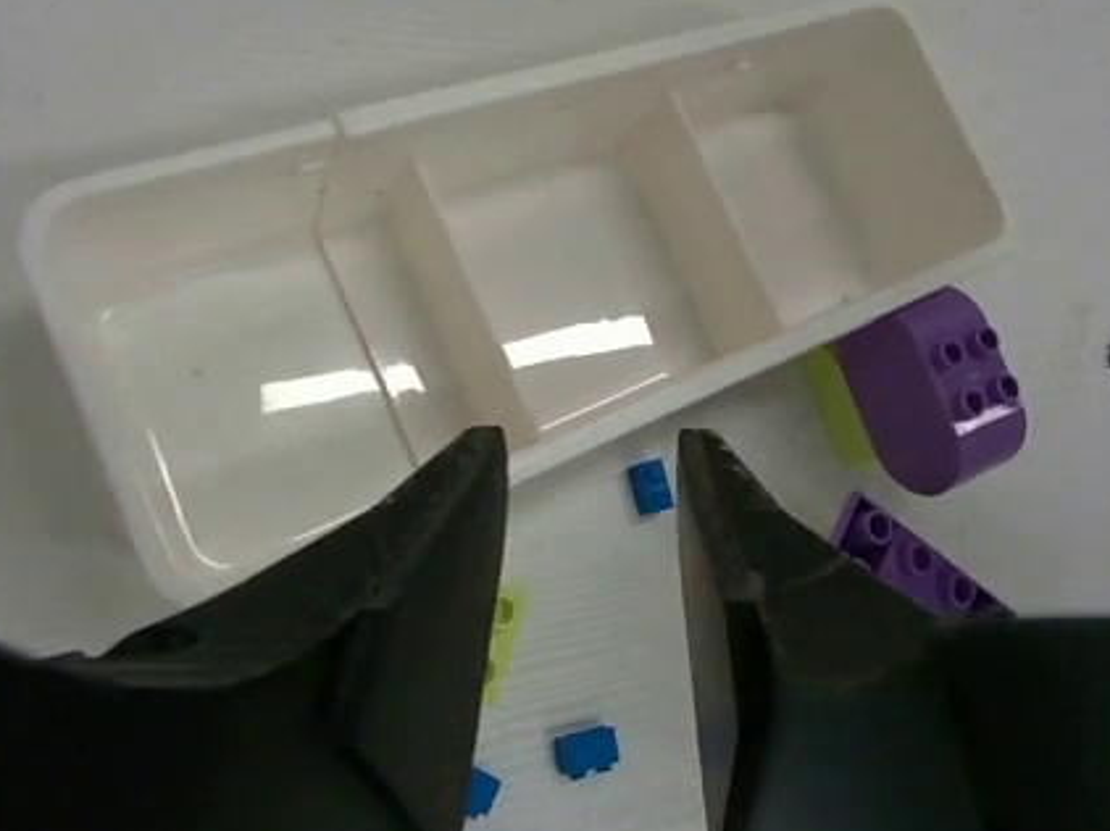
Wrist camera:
Suppose the chunky purple rounded block at (x=929, y=377) and the white tray at (x=561, y=251) traded containers that were each made to measure. Which would end up with spare room, the white tray at (x=561, y=251) or the chunky purple rounded block at (x=929, y=377)?
Answer:
the chunky purple rounded block
Which half of the photo, right or left, would you crop off to keep the chunky purple rounded block at (x=929, y=377)?
Answer:
left
